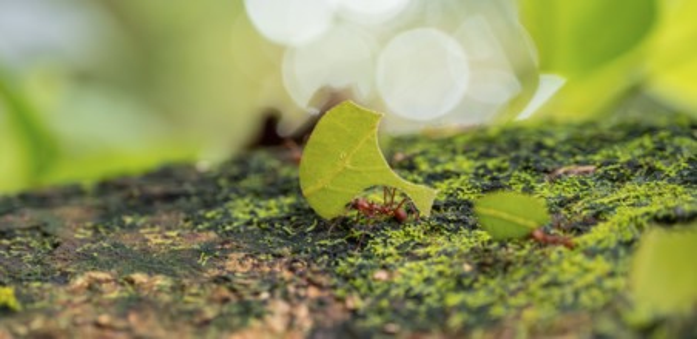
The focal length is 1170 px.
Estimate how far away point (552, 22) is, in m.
0.215
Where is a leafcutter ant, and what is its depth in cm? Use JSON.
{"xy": [383, 207], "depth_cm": 15.4}
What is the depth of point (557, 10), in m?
0.213
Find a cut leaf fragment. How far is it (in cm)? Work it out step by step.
Location: (350, 162)
Endpoints: (310, 137), (429, 211)
Size in the image = sqrt((429 - 310)^2 + (211 - 137)^2) = 140 px
Real size: about 1.7 cm
Distance = focal length * real size / size in the image = 1170 * 1.7 / 140 = 14.2 cm
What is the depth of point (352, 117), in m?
0.139
